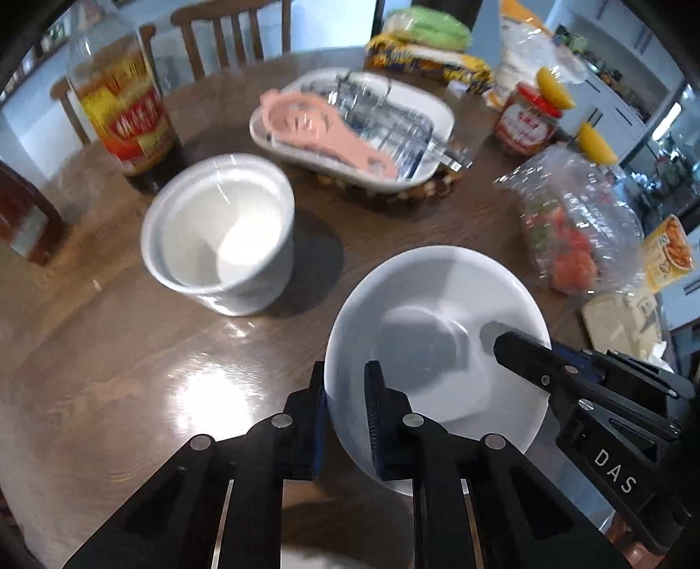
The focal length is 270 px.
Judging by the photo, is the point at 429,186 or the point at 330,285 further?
the point at 429,186

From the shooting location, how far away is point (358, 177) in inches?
6.19

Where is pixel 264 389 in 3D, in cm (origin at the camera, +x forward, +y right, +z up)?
(15.1, -5.0, -5.4)

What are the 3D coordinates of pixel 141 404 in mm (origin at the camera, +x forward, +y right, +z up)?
(136, -142, -72)

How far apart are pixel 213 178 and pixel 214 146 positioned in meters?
0.129

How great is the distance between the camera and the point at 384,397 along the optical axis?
3.60 inches

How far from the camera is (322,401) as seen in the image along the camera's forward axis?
9.6cm

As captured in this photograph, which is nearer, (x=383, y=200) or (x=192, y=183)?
(x=192, y=183)

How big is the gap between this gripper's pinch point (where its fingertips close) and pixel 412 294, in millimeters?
55

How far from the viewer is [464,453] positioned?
2.54 inches

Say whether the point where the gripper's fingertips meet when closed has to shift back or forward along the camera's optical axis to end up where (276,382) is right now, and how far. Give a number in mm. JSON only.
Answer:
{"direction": "forward", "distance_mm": 22}

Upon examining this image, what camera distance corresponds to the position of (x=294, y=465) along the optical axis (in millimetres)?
64

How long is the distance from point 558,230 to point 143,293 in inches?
12.14

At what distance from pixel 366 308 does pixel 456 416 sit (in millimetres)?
88

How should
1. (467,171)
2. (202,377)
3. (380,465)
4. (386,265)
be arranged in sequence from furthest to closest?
(467,171) → (202,377) → (386,265) → (380,465)

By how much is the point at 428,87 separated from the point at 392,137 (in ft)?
0.753

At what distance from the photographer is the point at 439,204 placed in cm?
21.1

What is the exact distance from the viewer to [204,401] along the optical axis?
0.143 meters

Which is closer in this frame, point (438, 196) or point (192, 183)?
point (192, 183)

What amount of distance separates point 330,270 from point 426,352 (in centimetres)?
8.2

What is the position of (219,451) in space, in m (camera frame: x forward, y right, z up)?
(0.066, -0.039, -0.046)

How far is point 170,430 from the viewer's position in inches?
5.24

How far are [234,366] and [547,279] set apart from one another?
0.816 ft

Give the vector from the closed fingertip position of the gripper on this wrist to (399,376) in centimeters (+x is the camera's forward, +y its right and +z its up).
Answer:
(1.9, 3.0, -1.0)

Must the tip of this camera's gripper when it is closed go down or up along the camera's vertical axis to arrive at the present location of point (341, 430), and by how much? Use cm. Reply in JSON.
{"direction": "down", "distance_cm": 1.8}

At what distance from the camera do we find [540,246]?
0.165m

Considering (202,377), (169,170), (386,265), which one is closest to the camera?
(386,265)
